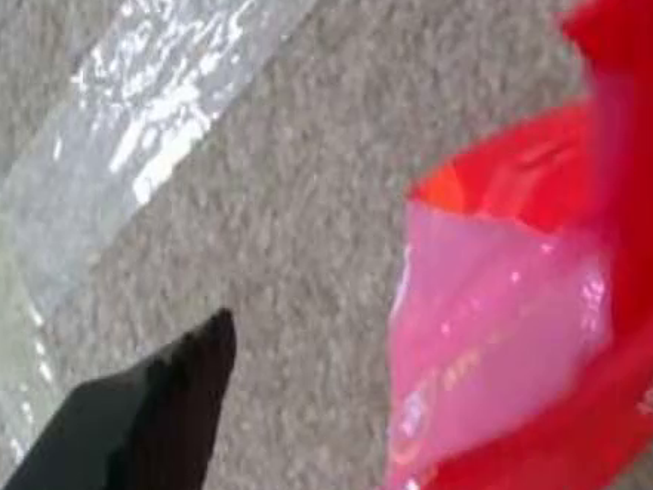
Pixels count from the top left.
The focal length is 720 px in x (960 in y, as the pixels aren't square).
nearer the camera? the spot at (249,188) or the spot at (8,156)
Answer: spot at (249,188)
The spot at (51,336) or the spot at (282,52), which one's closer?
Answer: spot at (282,52)
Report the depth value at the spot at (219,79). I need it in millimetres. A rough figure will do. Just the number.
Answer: 201
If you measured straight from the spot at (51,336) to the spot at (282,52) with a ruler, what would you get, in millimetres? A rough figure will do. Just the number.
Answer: 118
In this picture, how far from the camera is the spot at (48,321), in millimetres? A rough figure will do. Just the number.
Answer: 253
